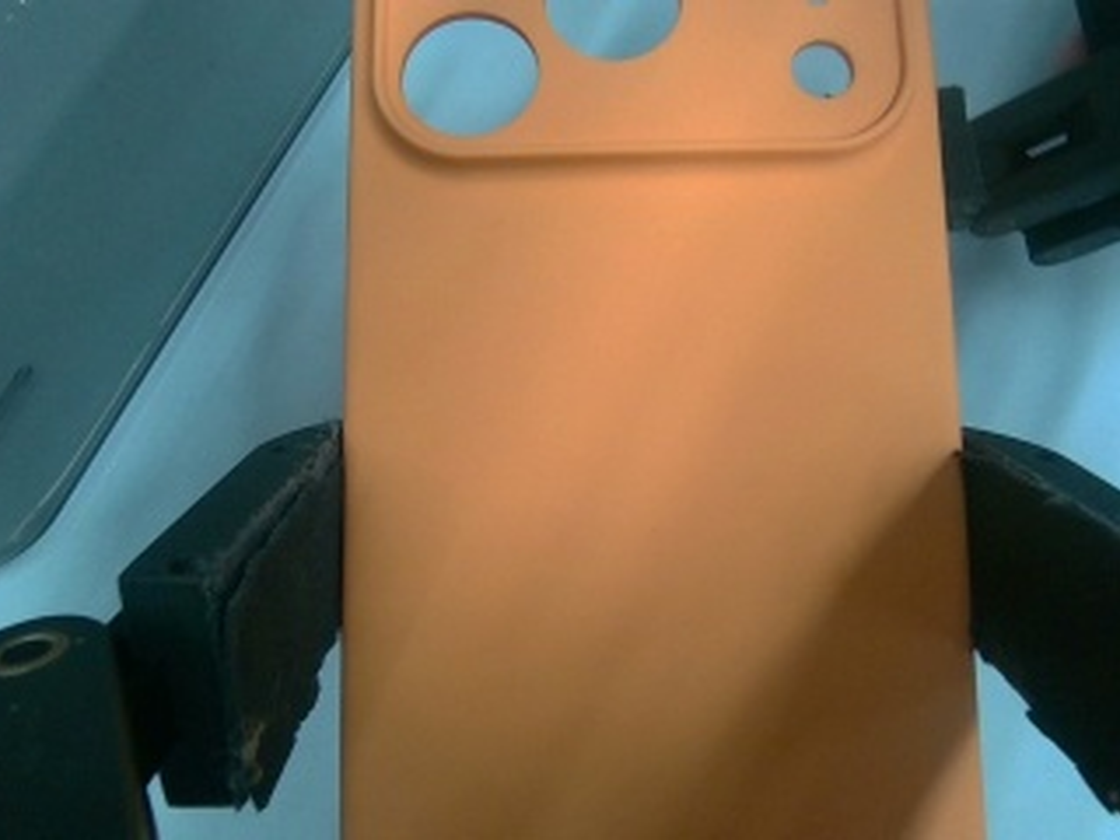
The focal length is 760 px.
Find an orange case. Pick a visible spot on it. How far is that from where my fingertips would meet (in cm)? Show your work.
Where the fingertips would meet: at (646, 471), depth ≈ 11.4 cm
Orange case: at (659, 659), depth ≈ 8.0 cm
Forward = object depth − fingertip depth = 8.0 − 11.4 = -3.4 cm
Right of the fingertips ≈ -0.1 cm
Down from the fingertips ≈ 1.8 cm
Straight-line distance = √(forward² + right² + down²) = √((-3.4)² + (-0.1)² + 1.8²) = 3.8 cm
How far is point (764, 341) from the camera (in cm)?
8.2
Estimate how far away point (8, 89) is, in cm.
15.3
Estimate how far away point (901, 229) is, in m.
0.084
